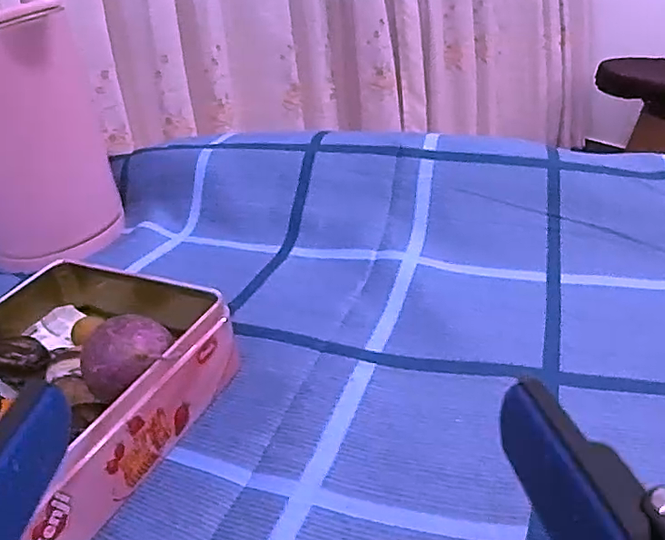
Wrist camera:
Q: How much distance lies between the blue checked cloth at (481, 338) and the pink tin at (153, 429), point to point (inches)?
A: About 7.5 inches.
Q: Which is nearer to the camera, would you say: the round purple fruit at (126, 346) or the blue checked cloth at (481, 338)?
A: The round purple fruit.
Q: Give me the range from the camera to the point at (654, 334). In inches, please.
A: About 11.9 inches.
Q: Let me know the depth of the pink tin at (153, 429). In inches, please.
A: About 9.9 inches.
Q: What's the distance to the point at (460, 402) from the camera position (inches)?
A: About 11.1 inches.
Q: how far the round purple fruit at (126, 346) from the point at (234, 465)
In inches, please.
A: About 3.0 inches.
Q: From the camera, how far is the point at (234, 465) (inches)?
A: About 10.1 inches.
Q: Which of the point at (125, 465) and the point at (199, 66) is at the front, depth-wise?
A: The point at (125, 465).
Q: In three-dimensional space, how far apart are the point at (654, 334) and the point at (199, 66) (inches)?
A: About 43.8 inches.
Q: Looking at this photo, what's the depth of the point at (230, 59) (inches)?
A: About 48.7 inches.
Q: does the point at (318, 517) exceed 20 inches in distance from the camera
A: No.
